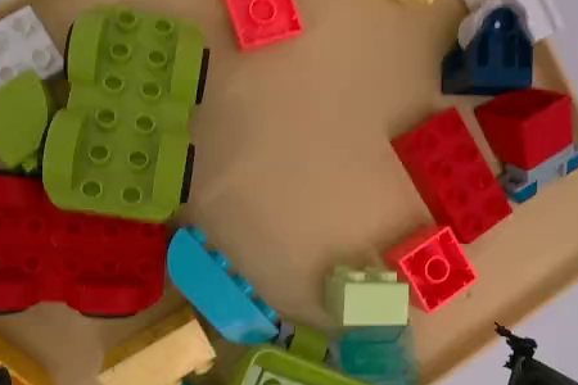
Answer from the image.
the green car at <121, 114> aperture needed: 5.0 centimeters
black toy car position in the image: No black toy car in view
